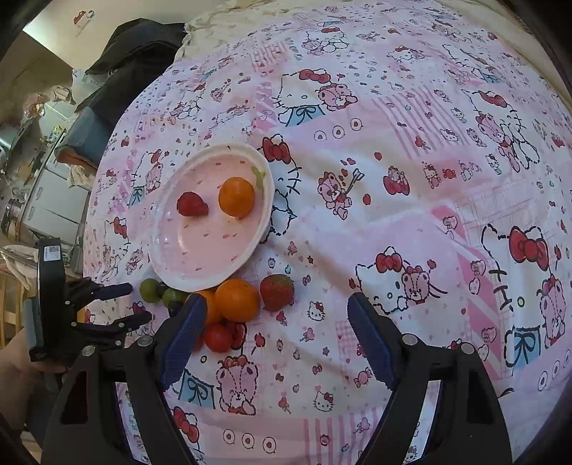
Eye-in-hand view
How wide is the strawberry near column 277, row 288 where the fingers would close on it?
Around 30 millimeters, I'd say.
What is the Euclidean distance between the plate near column 193, row 254 and the strawberry near column 277, row 288?
I'd say 139 millimeters.
Estimate the camera's range to the orange near column 237, row 299.
192 millimeters from the camera.
